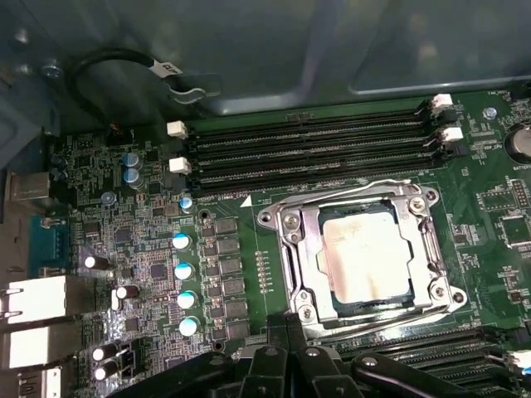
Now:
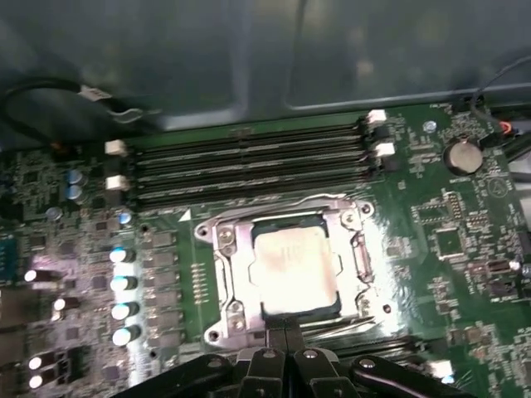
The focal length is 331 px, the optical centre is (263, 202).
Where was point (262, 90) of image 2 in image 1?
[331, 71]
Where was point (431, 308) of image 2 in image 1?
[503, 297]
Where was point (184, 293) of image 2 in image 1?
[248, 282]
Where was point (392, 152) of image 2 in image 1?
[461, 136]
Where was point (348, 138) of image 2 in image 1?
[410, 124]
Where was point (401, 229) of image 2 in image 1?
[467, 216]
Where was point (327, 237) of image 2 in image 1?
[396, 223]
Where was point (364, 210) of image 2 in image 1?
[429, 196]
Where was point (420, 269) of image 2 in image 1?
[489, 257]
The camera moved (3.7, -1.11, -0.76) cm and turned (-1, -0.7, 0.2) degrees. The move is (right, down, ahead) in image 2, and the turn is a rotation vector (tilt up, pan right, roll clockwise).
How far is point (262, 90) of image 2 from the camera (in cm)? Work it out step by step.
Match in image 1: (331, 71)
Lens distortion: small
Corrected for the turn = (331, 71) rotated by (1, 0.7, -0.2) degrees = (335, 64)
Shift in x = 335 - 262 = 73 px
Pixels from centre = 335 - 263 = 72 px
Depth = (focal length × move right - pixels from centre × move ahead) / shift = (331 × 3.7 - 72 × (-0.76)) / 73 = (1224.7 - (-54.72)) / 73 = 1279.42 / 73 = 17.5 cm
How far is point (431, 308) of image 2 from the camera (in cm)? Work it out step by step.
Match in image 1: (503, 297)
Lens distortion: small
Corrected for the turn = (503, 297) rotated by (1, 0.7, -0.2) degrees = (508, 291)
Shift in x = 508 - 431 = 77 px
Pixels from centre = 508 - 263 = 245 px
Depth = (focal length × move right - pixels from centre × move ahead) / shift = (331 × 3.7 - 245 × (-0.76)) / 77 = (1224.7 - (-186.2)) / 77 = 1410.9 / 77 = 18.3 cm
